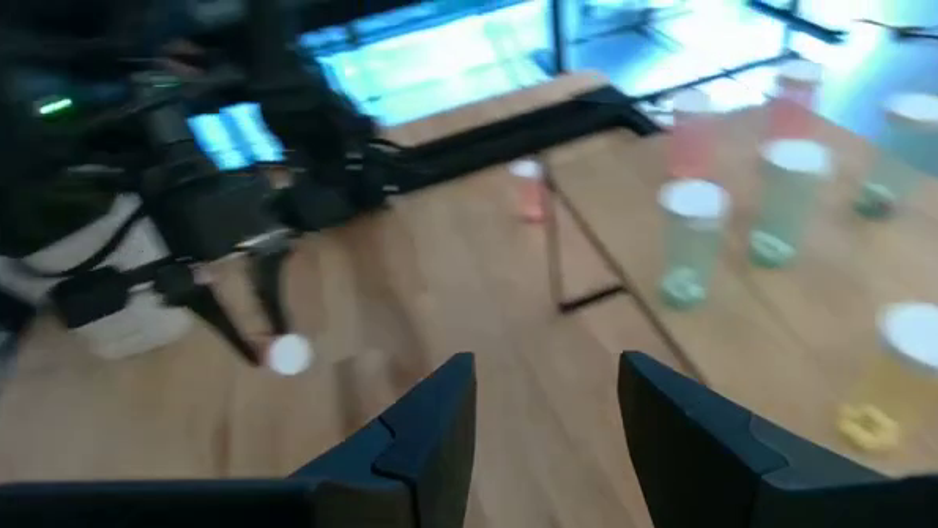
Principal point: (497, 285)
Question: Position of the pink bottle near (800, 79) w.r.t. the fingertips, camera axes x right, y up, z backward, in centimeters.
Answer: (15.3, 13.2, -17.3)

